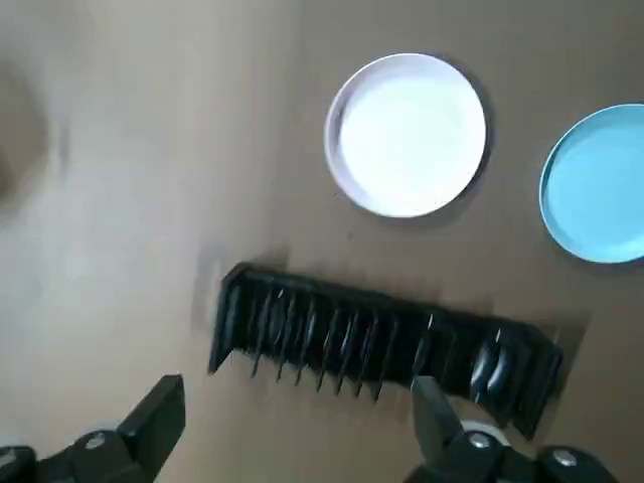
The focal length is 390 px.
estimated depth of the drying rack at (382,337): 18.9 in
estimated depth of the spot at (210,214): 19.3 in
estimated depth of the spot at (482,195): 18.4 in
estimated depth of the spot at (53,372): 21.7 in
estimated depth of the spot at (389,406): 21.0 in
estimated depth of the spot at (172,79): 18.1 in
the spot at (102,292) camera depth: 20.5 in
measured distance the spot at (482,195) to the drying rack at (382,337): 8.3 in
